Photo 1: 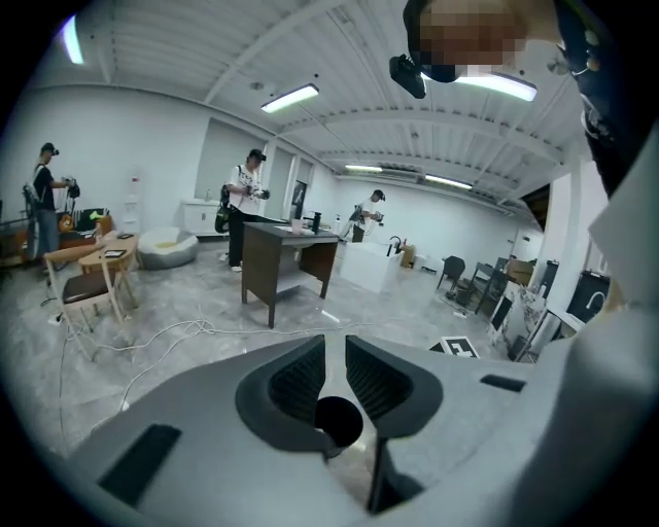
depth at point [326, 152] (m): 3.97
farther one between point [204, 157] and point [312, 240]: point [204, 157]
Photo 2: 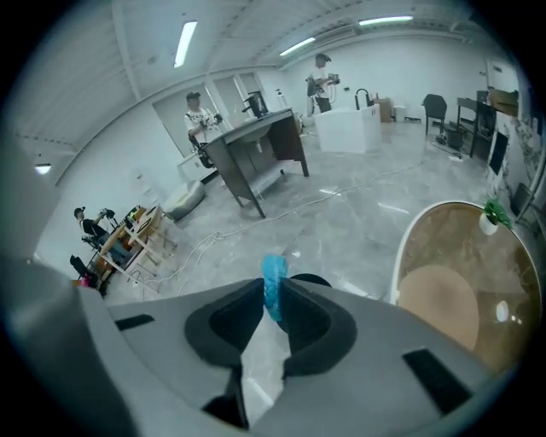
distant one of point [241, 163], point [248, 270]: point [241, 163]
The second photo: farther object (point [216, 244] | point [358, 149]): point [358, 149]
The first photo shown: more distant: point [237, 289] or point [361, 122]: point [361, 122]
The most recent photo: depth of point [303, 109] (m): 3.69
